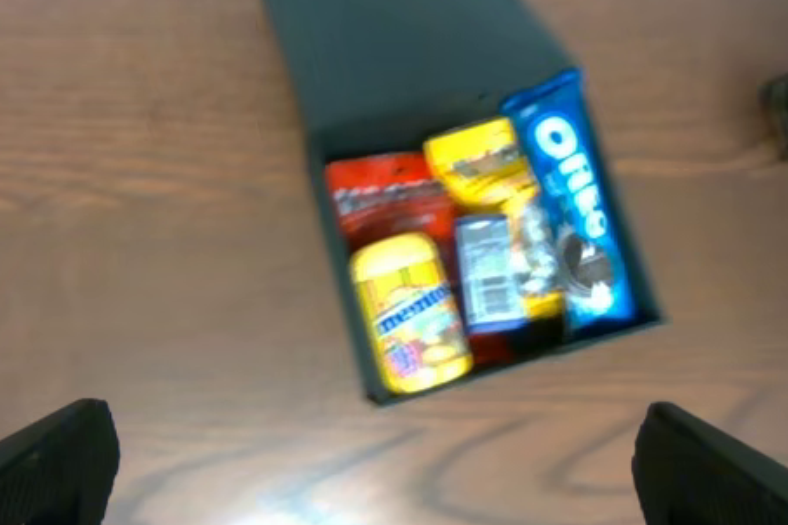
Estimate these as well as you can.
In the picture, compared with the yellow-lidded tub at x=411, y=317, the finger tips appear lower.
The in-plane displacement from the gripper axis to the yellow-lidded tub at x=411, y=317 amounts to 2 centimeters right and 12 centimeters down.
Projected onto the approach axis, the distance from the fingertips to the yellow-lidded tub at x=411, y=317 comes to 21 centimeters.
